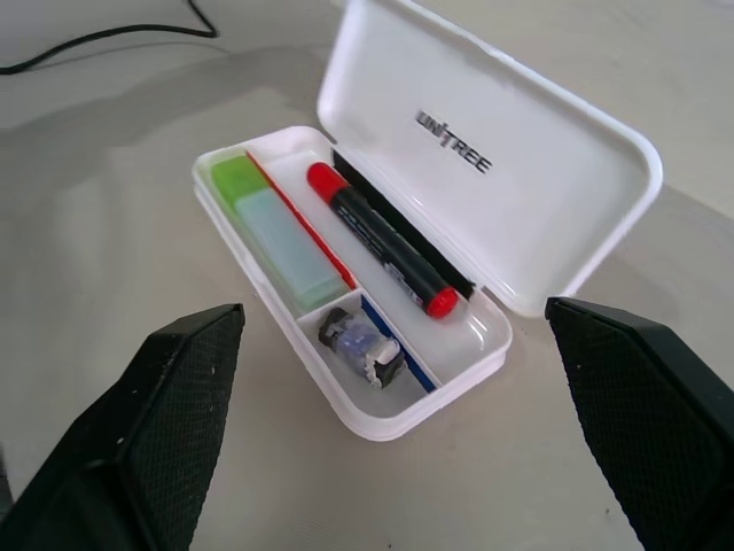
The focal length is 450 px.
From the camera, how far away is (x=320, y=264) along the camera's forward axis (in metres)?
0.23

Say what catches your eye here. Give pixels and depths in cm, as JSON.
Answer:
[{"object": "red marker", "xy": [379, 241], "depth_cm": 23.8}]

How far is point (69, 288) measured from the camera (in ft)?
0.74

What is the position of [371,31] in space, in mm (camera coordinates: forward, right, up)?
(252, 6, 136)

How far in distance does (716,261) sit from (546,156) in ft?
0.52

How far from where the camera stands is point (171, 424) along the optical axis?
0.07 m

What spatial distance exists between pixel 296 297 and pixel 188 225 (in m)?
0.09

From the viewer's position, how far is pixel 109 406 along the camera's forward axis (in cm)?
6.2

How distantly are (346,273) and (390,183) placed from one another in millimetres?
70

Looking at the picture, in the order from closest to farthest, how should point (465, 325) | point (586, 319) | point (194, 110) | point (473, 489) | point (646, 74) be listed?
point (586, 319), point (473, 489), point (465, 325), point (194, 110), point (646, 74)

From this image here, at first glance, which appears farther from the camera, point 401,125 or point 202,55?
point 202,55

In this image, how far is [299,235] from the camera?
0.24 metres

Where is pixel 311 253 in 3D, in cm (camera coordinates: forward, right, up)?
(23.6, -2.6, 1.1)

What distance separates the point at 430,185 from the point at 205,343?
0.607 feet

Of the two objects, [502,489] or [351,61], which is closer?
[502,489]

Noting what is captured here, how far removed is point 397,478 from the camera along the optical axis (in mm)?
177

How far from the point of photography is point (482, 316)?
223 mm

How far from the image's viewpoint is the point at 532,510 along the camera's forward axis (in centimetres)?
17.2
